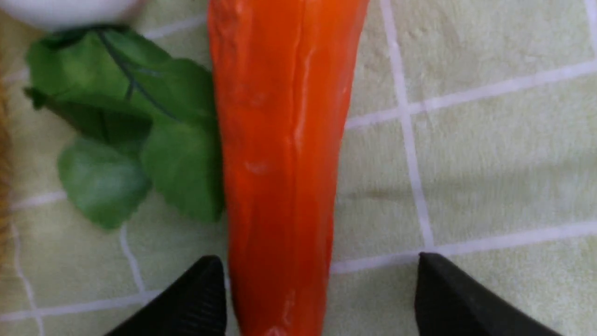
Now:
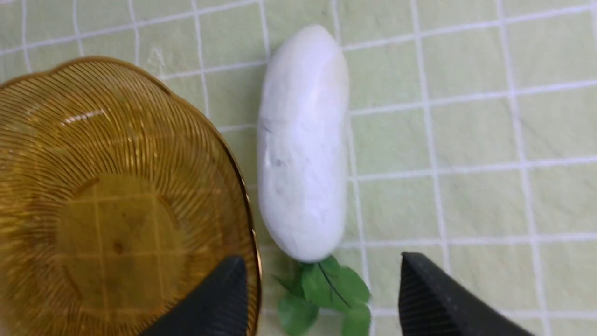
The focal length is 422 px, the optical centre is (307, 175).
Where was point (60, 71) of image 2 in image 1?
out of view
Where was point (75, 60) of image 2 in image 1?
out of view
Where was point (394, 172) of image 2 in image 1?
out of view
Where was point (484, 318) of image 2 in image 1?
on the gripper
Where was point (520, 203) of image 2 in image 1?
out of view
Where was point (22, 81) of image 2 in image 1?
out of view
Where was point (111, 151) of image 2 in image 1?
out of view
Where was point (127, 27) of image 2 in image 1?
out of view
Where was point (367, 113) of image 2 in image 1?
out of view
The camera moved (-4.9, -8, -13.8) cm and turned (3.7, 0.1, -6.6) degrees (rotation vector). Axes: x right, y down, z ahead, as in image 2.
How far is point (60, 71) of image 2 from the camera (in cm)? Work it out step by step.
Same point in image 1: out of view, so can't triangulate
Estimated depth ≈ 26.7 cm
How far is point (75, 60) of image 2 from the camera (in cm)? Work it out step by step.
Same point in image 1: out of view, so can't triangulate
Estimated depth ≈ 26.3 cm
